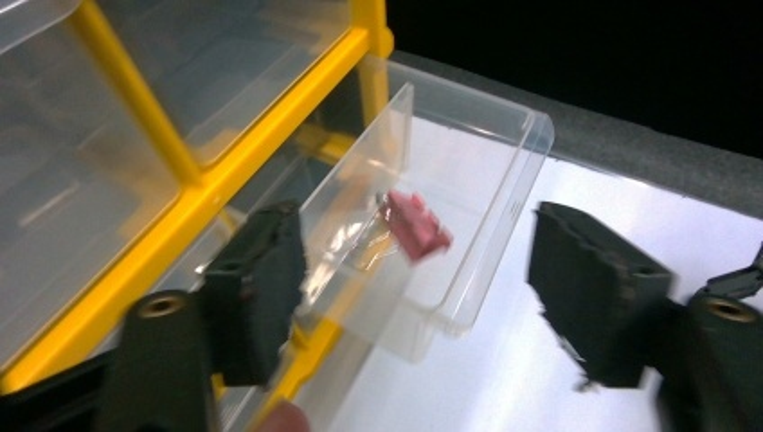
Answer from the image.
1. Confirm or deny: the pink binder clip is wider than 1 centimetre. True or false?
true
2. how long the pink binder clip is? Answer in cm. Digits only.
4
